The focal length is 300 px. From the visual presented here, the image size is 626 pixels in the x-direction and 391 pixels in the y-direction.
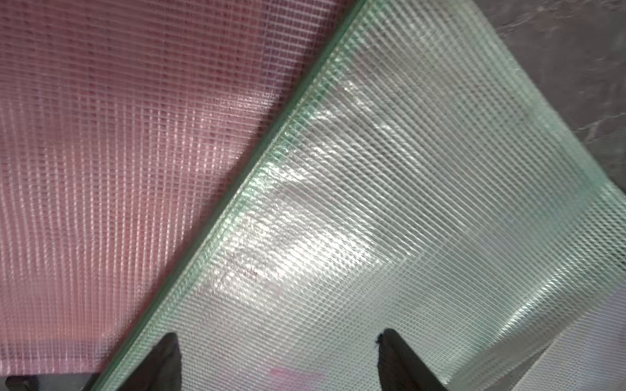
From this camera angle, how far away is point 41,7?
0.305 feet

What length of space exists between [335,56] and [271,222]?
0.261 feet

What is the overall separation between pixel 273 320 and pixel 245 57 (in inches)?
5.45

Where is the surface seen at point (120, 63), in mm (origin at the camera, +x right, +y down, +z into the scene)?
(-76, -49, 107)

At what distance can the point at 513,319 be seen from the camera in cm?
23.1

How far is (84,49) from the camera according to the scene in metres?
0.102

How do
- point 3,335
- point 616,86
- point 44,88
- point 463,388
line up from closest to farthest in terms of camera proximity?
point 44,88, point 3,335, point 616,86, point 463,388

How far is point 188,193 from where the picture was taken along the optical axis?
13.6cm

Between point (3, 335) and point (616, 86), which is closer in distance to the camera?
point (3, 335)

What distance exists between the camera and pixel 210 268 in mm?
155

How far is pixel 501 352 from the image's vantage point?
0.246 m

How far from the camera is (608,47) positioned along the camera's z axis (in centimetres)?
15.8

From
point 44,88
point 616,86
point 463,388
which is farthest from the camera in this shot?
point 463,388

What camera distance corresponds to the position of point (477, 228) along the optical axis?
0.609 feet

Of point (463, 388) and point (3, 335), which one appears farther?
point (463, 388)

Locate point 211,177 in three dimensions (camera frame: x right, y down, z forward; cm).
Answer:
(-4.8, -0.8, 13.5)

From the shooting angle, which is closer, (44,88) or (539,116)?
(44,88)

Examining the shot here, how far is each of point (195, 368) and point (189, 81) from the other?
16.1 centimetres

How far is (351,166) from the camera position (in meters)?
0.149

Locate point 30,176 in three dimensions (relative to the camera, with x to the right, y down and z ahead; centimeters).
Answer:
(-12.2, -0.7, 11.5)

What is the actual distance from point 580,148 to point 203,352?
24.1 centimetres

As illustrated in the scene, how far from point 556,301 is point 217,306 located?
0.763ft

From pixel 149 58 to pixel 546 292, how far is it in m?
0.275
